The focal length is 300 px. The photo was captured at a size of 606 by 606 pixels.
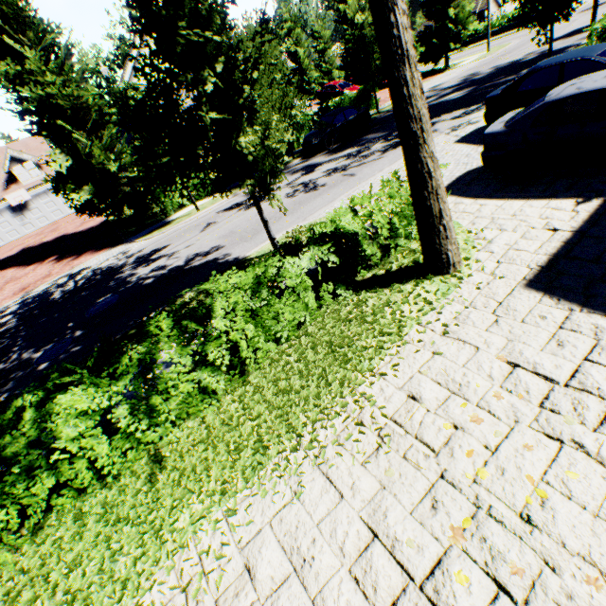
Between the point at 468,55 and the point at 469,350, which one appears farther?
the point at 468,55

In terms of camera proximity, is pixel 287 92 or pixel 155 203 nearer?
pixel 287 92

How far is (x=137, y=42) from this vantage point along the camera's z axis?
77.3 feet

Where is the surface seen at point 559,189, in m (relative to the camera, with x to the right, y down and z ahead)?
(5.35, -2.36, 6.33)

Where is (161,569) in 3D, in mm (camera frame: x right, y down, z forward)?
(-1517, 2856, 3246)

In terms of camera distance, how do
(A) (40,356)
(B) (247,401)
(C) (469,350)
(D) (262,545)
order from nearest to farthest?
(D) (262,545) → (C) (469,350) → (B) (247,401) → (A) (40,356)

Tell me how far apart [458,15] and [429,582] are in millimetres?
38660

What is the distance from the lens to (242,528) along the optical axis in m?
3.28

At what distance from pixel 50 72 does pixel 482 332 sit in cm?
2172

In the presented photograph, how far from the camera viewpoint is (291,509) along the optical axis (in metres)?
3.27

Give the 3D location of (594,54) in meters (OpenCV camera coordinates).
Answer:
(7.48, -6.39, 7.79)

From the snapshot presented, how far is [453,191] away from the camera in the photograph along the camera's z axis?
8.00 m

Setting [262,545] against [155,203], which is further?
[155,203]

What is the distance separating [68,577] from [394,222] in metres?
7.13

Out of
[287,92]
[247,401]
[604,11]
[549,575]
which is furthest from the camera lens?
[604,11]

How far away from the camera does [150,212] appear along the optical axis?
20.9 metres

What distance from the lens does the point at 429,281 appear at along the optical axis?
543 cm

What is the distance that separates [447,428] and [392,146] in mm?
13728

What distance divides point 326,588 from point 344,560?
258 mm

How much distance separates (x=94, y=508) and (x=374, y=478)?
3.80 metres

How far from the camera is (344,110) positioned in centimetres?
1844

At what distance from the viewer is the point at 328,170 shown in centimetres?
1440

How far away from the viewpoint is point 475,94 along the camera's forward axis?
16.4 meters
